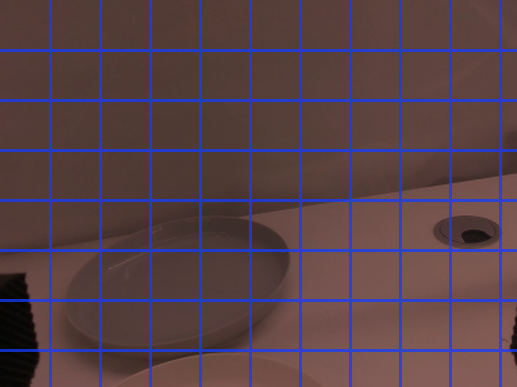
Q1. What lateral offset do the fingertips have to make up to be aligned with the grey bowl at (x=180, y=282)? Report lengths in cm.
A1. left by 7.3 cm

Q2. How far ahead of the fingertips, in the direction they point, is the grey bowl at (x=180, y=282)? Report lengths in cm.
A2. 33.6 cm

